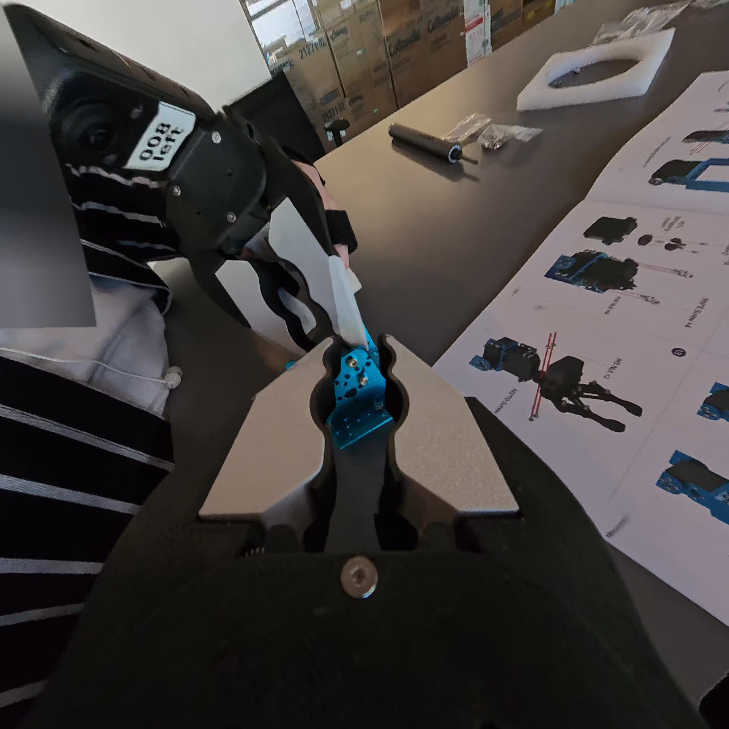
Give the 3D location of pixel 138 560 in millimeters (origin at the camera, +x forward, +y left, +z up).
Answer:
(56, 42, -36)

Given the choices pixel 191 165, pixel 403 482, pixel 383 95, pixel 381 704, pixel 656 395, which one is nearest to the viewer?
pixel 381 704

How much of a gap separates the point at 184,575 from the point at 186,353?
271 millimetres

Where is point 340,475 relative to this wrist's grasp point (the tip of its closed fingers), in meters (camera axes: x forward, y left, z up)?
(0.016, 0.012, -0.075)

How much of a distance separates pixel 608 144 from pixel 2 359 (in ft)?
1.509

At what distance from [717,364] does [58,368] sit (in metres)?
0.361

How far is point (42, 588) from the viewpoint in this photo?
162 mm

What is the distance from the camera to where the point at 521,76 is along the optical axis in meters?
0.407

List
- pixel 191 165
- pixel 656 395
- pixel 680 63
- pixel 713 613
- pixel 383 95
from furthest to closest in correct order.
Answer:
pixel 383 95 > pixel 680 63 > pixel 191 165 > pixel 656 395 > pixel 713 613

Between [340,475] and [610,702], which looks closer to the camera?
[610,702]

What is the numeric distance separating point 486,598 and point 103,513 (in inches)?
9.19

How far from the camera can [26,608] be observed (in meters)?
0.157

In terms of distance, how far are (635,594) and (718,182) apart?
0.809 ft

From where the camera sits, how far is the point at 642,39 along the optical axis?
32.8 centimetres

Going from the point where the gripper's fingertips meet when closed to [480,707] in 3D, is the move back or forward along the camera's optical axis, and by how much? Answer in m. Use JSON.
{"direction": "back", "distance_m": 0.115}

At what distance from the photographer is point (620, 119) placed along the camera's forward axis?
0.278 meters

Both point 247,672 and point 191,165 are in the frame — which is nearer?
point 247,672

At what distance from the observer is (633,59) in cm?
33.6

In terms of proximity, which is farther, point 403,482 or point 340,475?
point 340,475

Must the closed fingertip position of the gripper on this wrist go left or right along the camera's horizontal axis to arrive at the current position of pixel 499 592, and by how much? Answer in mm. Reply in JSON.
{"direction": "right", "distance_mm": 23}

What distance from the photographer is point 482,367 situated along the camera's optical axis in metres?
0.179

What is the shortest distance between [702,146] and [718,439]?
215 mm

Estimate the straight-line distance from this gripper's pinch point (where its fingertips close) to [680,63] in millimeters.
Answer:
447

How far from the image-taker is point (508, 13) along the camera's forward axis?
2.479m

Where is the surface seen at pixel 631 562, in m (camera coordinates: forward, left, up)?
(0.113, -0.099, -0.073)

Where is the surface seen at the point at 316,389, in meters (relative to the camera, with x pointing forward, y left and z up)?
(0.099, 0.015, -0.008)

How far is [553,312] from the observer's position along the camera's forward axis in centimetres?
18.5
